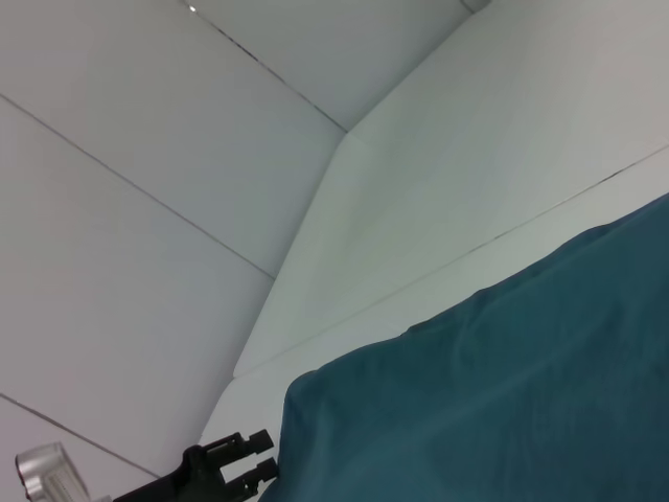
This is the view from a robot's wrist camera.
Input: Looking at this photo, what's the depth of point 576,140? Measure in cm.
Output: 53.7
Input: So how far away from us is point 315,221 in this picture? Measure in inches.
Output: 45.0
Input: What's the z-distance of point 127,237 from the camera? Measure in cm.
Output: 103.1
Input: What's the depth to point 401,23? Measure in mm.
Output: 1096
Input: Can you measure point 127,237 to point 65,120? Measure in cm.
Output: 21.6
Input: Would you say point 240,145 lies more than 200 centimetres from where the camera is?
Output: No
